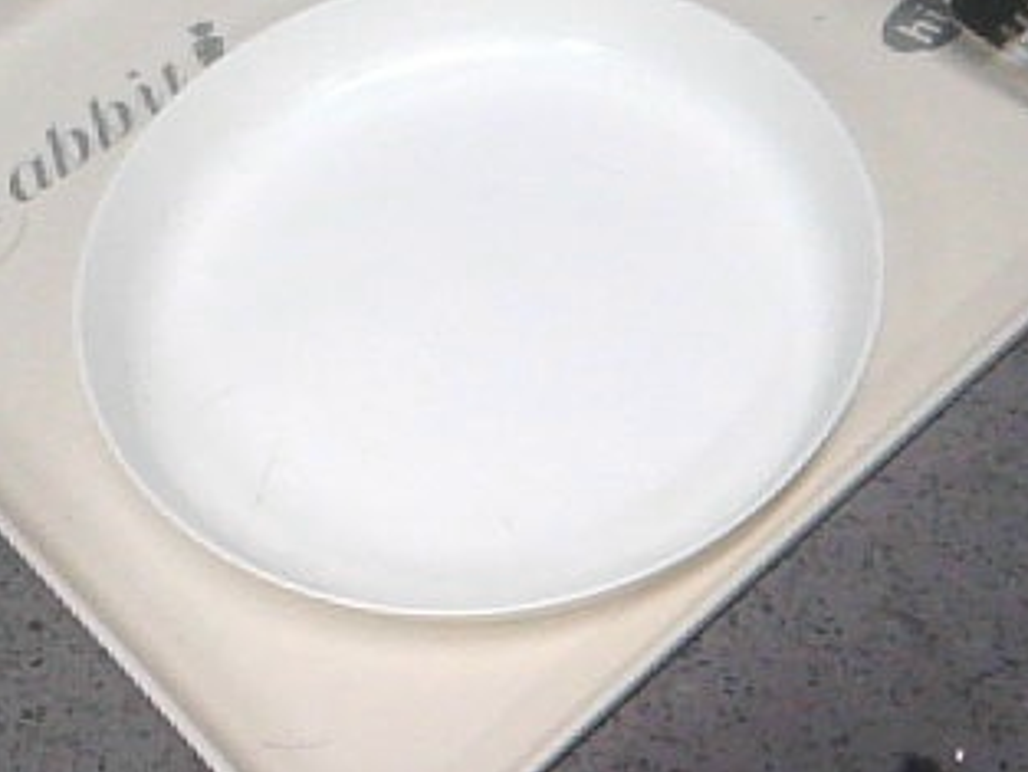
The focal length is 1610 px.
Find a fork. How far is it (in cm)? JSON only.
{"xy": [1000, 4], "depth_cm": 40.2}
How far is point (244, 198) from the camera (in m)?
0.401
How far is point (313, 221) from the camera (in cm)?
39.7
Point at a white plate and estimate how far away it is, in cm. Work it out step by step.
Pixel: (481, 290)
Endpoints: (80, 292), (878, 292)
Size in the image = 878 - 80 = 798 px
Actual size ≈ 18.3 cm
Distance from the camera = focal length · actual size / size in the image = 1610 · 18.3 / 798 = 36.9 cm
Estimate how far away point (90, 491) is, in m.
0.367
